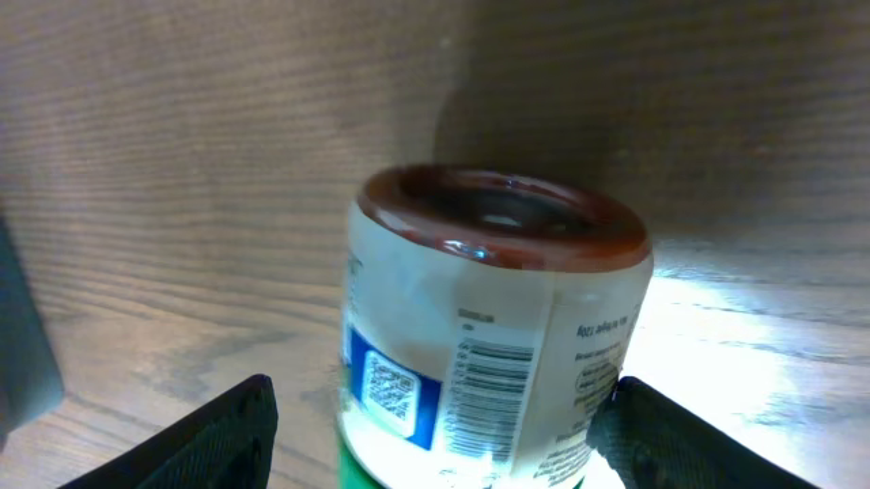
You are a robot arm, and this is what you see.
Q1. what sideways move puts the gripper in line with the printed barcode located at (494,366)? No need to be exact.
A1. 1 cm to the right

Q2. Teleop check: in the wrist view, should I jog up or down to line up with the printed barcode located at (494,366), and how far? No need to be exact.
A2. 2 cm up

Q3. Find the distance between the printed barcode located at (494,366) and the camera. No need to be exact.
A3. 7 cm

